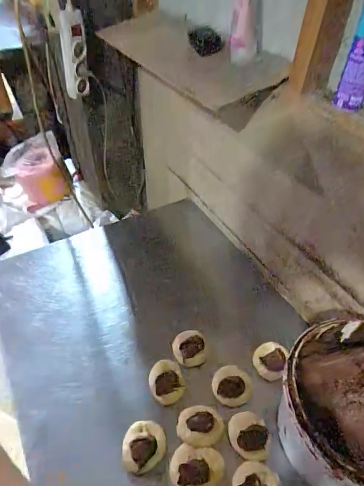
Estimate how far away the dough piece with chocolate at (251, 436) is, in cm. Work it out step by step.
Endpoints: (248, 410), (247, 460)
Real size ≈ 7.9 cm
Size in pixels = √((248 − 247)² + (460 − 410)²) = 50 px
Focal length ≈ 350 px
Depth = focal length × real size / size in pixels = 350 × 7.9 / 50 = 55.3 cm
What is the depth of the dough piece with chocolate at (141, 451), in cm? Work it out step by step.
Endpoints: (143, 420), (143, 474)
Real size ≈ 8.4 cm
Size in pixels = 474 − 420 = 54 px
Depth = focal length × real size / size in pixels = 350 × 8.4 / 54 = 54.4 cm
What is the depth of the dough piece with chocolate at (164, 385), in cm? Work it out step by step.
Endpoints: (166, 359), (166, 405)
Real size ≈ 8.2 cm
Size in pixels = 405 − 359 = 46 px
Depth = focal length × real size / size in pixels = 350 × 8.2 / 46 = 62.4 cm
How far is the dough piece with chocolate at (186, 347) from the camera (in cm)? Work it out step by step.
Endpoints: (188, 330), (188, 368)
Real size ≈ 7.2 cm
Size in pixels = 368 − 330 = 38 px
Depth = focal length × real size / size in pixels = 350 × 7.2 / 38 = 66.3 cm
